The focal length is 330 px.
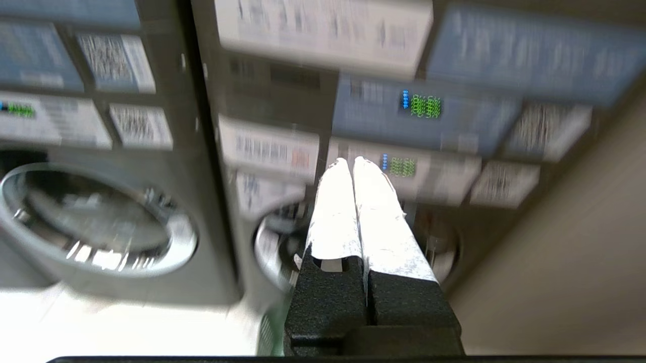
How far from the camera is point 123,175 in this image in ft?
2.42

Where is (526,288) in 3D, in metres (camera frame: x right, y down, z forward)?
(0.560, 0.296, 0.911)

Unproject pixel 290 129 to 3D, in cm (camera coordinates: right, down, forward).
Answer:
(-6.0, -9.3, 57.8)

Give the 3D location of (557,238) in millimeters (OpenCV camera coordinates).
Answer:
(518, 126, 731)

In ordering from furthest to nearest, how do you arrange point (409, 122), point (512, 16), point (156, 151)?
point (156, 151), point (409, 122), point (512, 16)

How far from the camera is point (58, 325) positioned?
122.2cm

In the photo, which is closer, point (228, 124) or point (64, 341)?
point (228, 124)

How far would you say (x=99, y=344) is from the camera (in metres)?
1.19

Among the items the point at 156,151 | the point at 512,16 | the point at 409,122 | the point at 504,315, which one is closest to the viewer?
the point at 512,16

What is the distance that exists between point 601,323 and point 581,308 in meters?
0.15

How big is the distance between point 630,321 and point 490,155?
3.058ft

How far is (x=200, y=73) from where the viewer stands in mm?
588

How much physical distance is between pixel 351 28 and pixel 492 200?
461mm

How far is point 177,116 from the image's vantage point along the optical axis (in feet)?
2.04

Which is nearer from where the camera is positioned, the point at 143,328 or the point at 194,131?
the point at 194,131

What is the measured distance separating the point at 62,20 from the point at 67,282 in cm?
106.0

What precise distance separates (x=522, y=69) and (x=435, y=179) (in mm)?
241

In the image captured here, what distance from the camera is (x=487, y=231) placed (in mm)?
770

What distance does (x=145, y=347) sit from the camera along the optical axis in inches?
47.13

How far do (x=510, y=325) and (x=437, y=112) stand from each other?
0.95 m

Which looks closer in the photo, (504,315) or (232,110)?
(232,110)

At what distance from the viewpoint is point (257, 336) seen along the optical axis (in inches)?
49.80

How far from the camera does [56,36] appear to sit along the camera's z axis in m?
0.50
